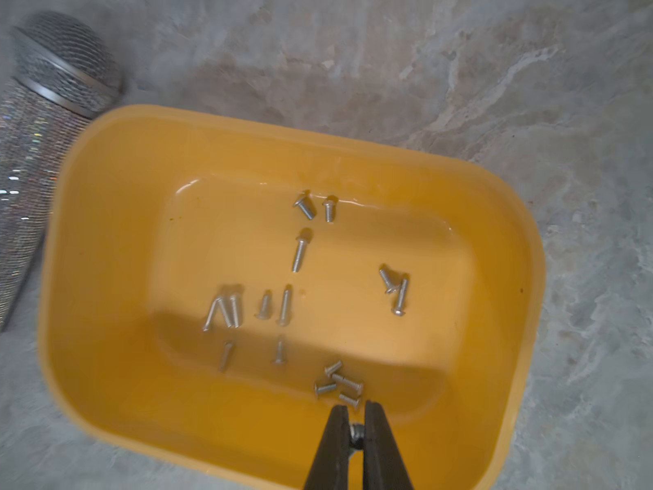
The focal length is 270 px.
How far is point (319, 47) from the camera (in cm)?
20.1
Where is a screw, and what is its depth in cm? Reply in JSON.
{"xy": [338, 378], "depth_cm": 19.9}
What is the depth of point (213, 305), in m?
0.207
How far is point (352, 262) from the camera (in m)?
0.198
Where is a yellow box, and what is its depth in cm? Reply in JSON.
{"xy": [174, 220], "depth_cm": 20.8}
